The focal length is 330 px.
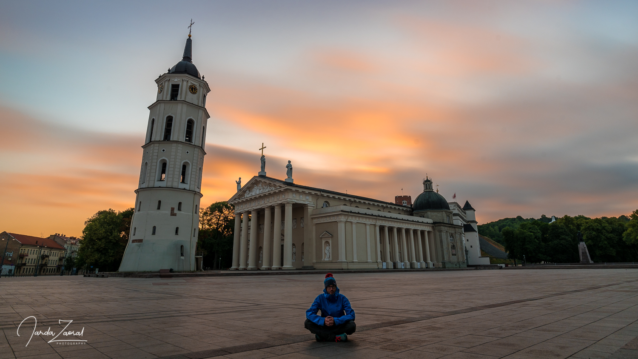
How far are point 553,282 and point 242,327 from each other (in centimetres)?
1783

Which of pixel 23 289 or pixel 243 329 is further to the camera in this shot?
pixel 23 289

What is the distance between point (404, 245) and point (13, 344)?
57592 millimetres

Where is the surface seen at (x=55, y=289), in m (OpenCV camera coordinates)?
(-12.15, 5.06, 15.35)

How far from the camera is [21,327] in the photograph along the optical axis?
6074mm

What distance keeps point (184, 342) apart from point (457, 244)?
73046mm

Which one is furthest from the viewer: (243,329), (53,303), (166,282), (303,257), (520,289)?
(303,257)

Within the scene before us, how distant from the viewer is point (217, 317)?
295 inches

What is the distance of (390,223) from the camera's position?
55844 millimetres

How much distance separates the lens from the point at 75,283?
2039cm

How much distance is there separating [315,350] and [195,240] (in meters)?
36.0

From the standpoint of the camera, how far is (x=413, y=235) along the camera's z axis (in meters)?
62.6

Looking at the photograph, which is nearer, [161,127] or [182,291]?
[182,291]

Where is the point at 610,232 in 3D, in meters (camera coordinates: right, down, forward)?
(65.06, 11.91, 74.44)

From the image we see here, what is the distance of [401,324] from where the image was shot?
6336 mm

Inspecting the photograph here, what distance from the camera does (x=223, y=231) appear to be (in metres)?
73.6

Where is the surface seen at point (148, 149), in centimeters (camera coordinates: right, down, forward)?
(-1920, -342, 3750)

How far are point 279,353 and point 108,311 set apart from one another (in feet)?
20.2

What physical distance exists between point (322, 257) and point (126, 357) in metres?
44.8

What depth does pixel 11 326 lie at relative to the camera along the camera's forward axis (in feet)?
20.0

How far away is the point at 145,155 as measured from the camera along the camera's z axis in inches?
1490

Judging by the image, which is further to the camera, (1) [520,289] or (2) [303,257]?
(2) [303,257]

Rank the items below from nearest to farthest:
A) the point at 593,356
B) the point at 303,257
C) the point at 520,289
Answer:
the point at 593,356 → the point at 520,289 → the point at 303,257
